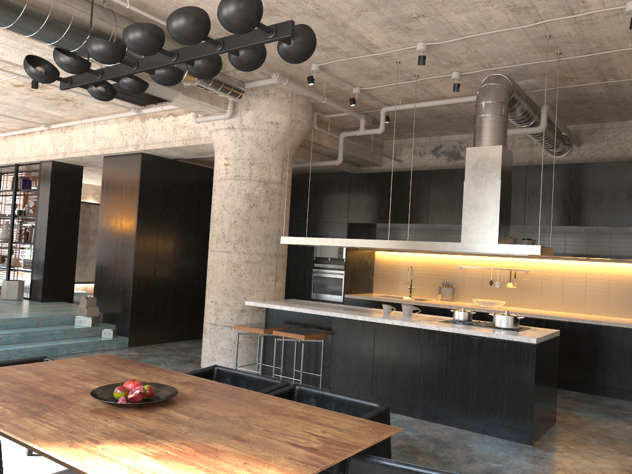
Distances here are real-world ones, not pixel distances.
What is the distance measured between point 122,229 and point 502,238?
5856 millimetres

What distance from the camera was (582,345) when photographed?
714 centimetres

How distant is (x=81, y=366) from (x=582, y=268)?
281 inches

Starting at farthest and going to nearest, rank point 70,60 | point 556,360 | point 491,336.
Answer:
point 556,360 → point 491,336 → point 70,60

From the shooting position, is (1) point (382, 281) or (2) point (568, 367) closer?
(2) point (568, 367)

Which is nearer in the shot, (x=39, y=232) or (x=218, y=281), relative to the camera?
(x=218, y=281)

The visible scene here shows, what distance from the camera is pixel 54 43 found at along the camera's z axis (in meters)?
4.50

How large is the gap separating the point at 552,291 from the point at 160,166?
21.1ft

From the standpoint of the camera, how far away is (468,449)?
4676mm

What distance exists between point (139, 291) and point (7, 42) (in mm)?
4457

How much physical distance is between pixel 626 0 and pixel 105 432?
4.89 metres

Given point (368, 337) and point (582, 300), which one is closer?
point (368, 337)

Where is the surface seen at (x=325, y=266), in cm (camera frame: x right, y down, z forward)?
(17, 51, 955)

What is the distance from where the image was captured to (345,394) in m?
5.98

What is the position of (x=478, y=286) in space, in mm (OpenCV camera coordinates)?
(2674, 807, 8999)

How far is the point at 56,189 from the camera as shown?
999 centimetres

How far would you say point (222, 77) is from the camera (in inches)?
234

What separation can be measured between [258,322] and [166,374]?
142 inches

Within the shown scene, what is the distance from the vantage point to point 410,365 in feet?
18.2

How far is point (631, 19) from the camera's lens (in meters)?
4.44

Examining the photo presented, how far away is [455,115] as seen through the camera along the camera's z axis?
8208mm

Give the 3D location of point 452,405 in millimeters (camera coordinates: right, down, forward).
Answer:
(1313, 1623, 5282)

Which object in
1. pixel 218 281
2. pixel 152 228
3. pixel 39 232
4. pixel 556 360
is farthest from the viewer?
pixel 39 232
